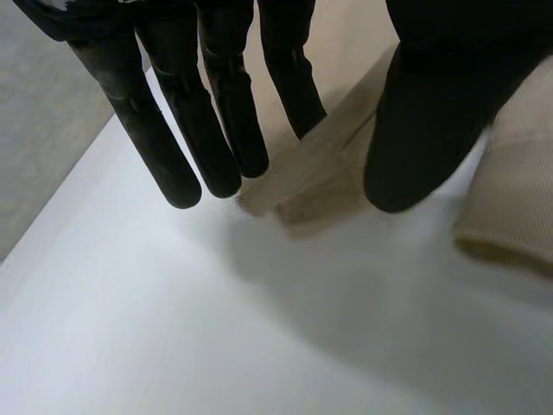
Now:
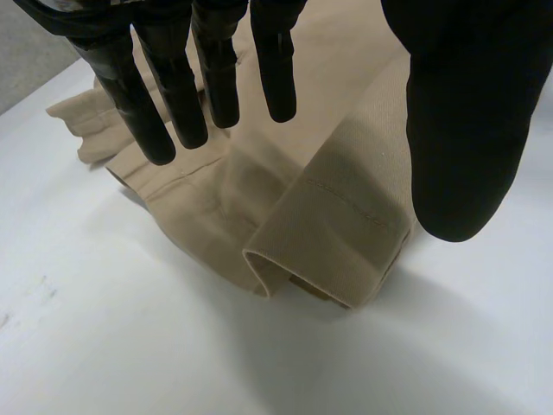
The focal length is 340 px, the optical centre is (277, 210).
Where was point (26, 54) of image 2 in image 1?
[78, 94]
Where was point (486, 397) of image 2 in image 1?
out of view
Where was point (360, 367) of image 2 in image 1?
out of view
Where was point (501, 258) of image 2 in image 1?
out of view
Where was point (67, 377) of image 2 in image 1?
out of view
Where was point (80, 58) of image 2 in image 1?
hidden
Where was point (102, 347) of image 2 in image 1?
out of view
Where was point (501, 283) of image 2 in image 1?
out of view
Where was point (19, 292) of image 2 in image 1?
out of view
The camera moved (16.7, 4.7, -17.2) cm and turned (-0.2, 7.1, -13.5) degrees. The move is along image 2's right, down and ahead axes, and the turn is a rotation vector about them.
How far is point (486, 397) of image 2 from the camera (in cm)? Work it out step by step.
Same point in image 1: out of view, so can't triangulate
Depth by eye ≈ 12.1 cm
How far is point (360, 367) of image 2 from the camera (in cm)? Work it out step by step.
Same point in image 1: out of view, so can't triangulate
Depth by eye ≈ 13.8 cm
